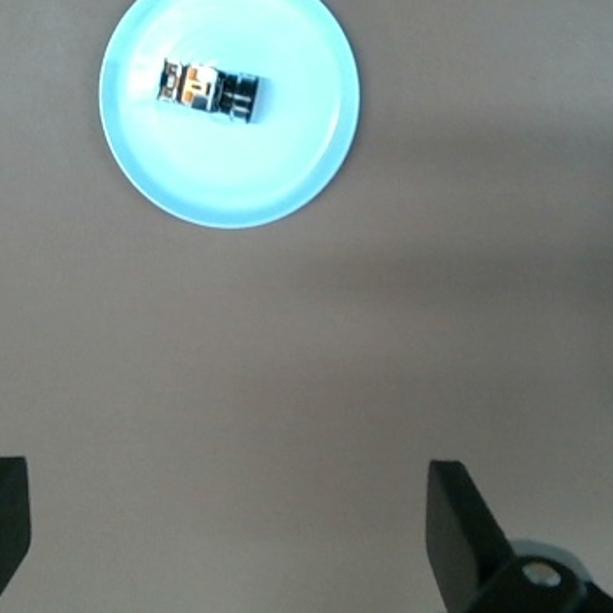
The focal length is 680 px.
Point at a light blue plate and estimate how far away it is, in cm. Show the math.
Location: (217, 172)
Opposite edges: (100, 96), (358, 96)
Size in pixels = 358 - 100 = 258 px
Physical size ≈ 18.5 cm
Distance from the camera = focal length · physical size / size in pixels = 680 · 18.5 / 258 = 48.8 cm
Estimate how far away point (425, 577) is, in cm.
57.5
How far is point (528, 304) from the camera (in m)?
0.53
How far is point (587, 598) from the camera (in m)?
0.10
